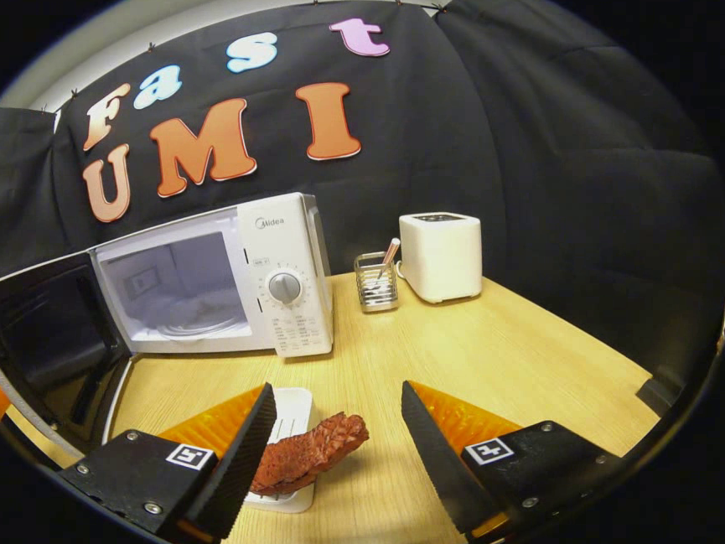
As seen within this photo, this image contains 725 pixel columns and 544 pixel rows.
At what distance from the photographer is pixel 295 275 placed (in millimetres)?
318

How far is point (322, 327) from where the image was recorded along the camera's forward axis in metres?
0.348

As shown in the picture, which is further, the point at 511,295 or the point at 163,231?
the point at 511,295

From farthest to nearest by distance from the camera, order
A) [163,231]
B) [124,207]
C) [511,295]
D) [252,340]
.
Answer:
[124,207], [511,295], [252,340], [163,231]

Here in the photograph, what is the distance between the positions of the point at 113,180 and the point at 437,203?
1109 mm

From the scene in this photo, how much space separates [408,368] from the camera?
326 millimetres

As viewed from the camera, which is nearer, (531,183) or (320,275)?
(320,275)

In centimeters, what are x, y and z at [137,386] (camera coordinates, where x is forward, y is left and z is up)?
(28.3, 36.1, -22.0)

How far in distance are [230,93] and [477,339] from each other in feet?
3.092

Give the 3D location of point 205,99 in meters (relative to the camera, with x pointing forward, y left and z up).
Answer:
(0.556, 0.466, 0.617)

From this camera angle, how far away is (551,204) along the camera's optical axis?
0.608 m

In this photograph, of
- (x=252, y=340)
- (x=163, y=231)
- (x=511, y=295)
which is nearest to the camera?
(x=163, y=231)

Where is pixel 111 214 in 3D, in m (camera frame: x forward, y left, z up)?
(0.610, 0.876, 0.236)

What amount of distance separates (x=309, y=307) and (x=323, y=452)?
0.217 m

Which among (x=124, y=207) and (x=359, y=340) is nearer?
(x=359, y=340)

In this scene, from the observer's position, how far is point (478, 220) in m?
0.445

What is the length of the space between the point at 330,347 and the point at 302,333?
49mm

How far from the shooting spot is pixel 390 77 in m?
0.624

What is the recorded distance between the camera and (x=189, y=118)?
22.35 inches

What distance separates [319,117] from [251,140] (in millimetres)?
209

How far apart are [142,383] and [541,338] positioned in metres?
0.637

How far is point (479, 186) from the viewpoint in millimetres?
754

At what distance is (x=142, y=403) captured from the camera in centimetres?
24.6
